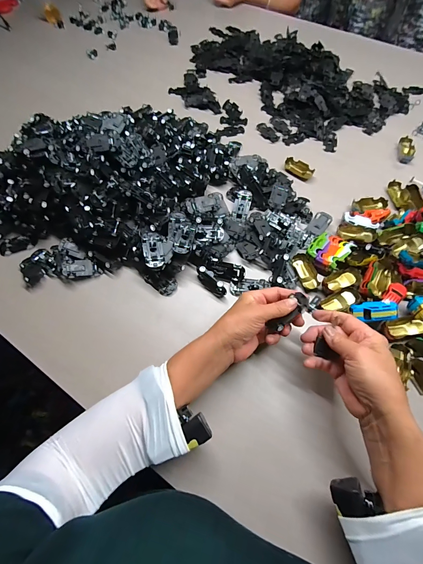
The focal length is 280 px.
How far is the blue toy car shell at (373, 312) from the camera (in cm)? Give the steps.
Edge pixels: (350, 312), (398, 311)
Actual size ~ 7.2 cm
Apparent size = sqrt((398 - 350)**2 + (312 - 311)**2) = 48 px
Distance = focal length * actual size / apparent size = 280 * 7.2 / 48 = 42.0 cm
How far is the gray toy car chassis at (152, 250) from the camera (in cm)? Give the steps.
Edge pixels: (150, 232), (154, 268)
Actual size ~ 6.0 cm
Apparent size = sqrt((154 - 150)**2 + (268 - 232)**2) = 36 px
Distance = focal length * actual size / apparent size = 280 * 6.0 / 36 = 46.7 cm
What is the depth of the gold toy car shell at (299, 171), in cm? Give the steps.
Edge pixels: (284, 162), (312, 176)
Actual size ~ 6.7 cm
Apparent size = sqrt((312 - 284)**2 + (176 - 162)**2) = 31 px
Distance = focal length * actual size / apparent size = 280 * 6.7 / 31 = 60.5 cm
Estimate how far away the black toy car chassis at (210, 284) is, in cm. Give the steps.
Edge pixels: (196, 267), (224, 296)
Actual size ~ 6.6 cm
Apparent size = sqrt((224 - 196)**2 + (296 - 267)**2) = 40 px
Distance = focal length * actual size / apparent size = 280 * 6.6 / 40 = 46.2 cm
